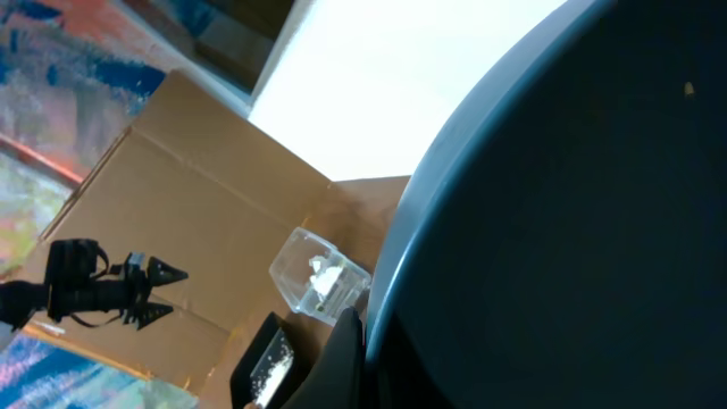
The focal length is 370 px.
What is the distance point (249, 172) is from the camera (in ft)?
3.991

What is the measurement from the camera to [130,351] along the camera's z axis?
1096mm

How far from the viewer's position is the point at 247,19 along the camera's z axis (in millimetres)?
1157

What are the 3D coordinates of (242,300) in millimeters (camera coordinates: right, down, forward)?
(-389, 322, 1215)

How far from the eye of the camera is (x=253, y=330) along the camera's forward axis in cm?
106.6

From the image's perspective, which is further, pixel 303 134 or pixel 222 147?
pixel 222 147

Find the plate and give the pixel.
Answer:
(568, 227)

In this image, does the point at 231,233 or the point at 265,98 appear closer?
the point at 265,98

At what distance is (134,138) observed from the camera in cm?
108.4

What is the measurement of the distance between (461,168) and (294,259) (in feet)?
2.885

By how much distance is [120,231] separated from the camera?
42.45 inches

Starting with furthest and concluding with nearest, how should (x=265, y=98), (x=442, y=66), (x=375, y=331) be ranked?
1. (x=265, y=98)
2. (x=442, y=66)
3. (x=375, y=331)

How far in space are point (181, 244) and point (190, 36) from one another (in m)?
0.637

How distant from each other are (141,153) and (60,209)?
0.847ft

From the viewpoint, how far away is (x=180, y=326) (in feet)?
3.759

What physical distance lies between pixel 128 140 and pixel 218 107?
276 mm

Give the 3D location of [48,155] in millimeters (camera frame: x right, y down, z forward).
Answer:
(-858, -132, 1003)

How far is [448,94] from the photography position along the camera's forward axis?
0.483 meters
